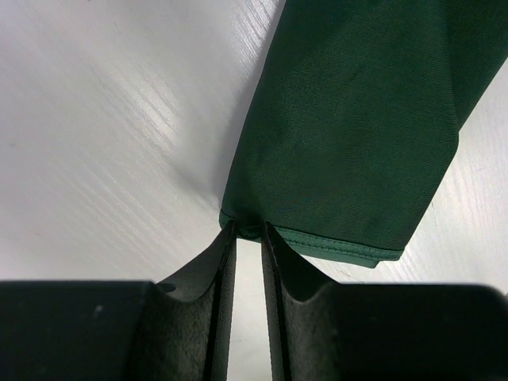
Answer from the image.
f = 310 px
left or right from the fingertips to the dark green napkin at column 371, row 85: right
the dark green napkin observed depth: 12 centimetres
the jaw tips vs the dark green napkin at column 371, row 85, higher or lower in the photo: lower
